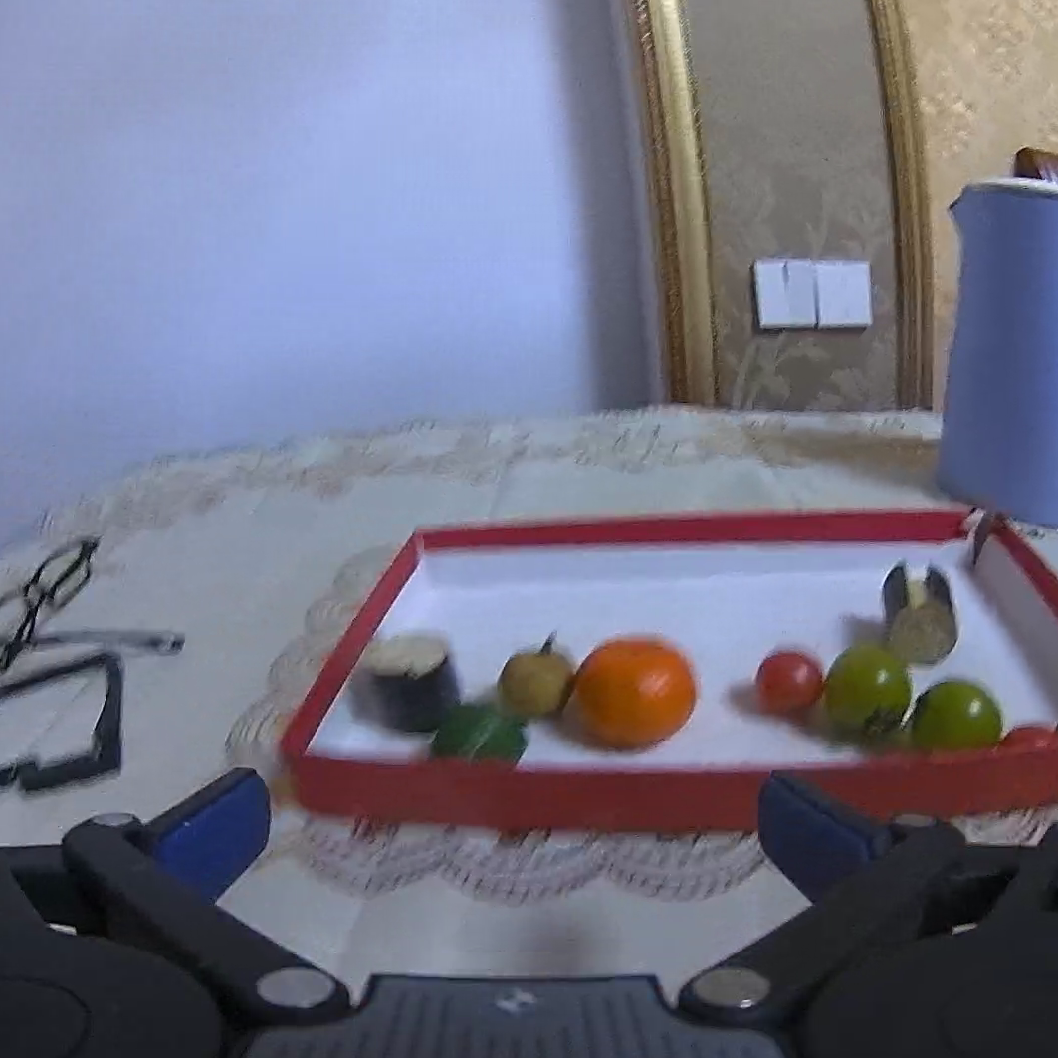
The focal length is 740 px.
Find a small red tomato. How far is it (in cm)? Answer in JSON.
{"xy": [786, 678], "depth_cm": 26.6}
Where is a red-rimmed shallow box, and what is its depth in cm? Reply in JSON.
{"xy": [732, 588], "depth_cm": 36.0}
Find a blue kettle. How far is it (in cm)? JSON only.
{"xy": [1041, 413], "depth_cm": 37.7}
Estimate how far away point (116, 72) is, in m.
0.750
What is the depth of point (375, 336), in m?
0.950
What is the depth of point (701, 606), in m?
0.349
